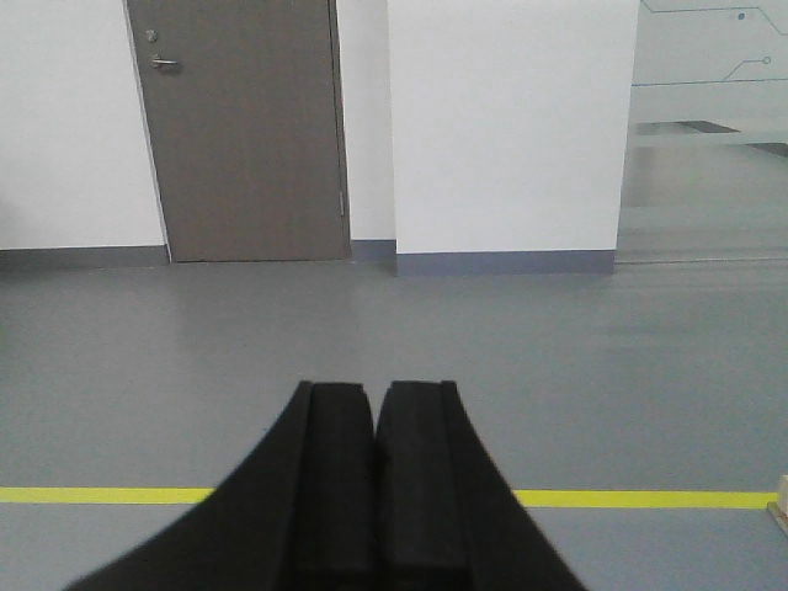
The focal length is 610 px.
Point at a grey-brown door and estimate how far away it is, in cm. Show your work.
Location: (240, 129)
Endpoints: (150, 134), (341, 123)
Size in pixels = sqrt((341 - 150)^2 + (134 - 123)^2) = 191 px
Physical size: about 89.0 cm
Distance = focal length * physical size / size in pixels = 610 * 89.0 / 191 = 284.2 cm
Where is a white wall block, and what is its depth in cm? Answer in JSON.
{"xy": [511, 123], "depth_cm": 250.5}
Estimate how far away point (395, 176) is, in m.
2.60
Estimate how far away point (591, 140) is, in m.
2.51
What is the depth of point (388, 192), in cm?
287.3
